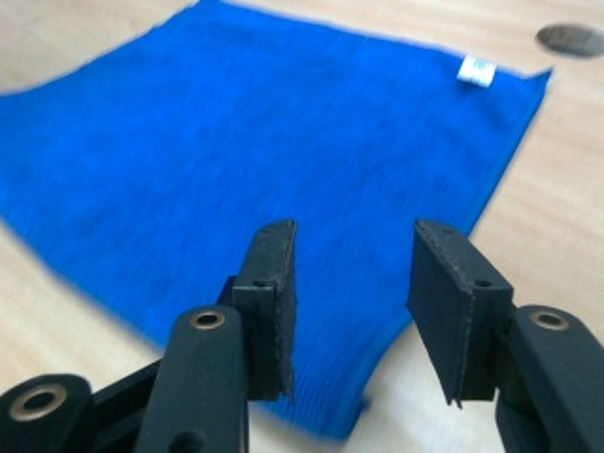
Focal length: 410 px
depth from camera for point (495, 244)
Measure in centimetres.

approximately 19 cm

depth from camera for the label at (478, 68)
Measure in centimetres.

approximately 26 cm

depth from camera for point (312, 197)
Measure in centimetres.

approximately 21 cm

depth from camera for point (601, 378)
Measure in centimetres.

approximately 5 cm

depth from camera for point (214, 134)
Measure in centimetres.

approximately 25 cm

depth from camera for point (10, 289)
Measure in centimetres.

approximately 19 cm

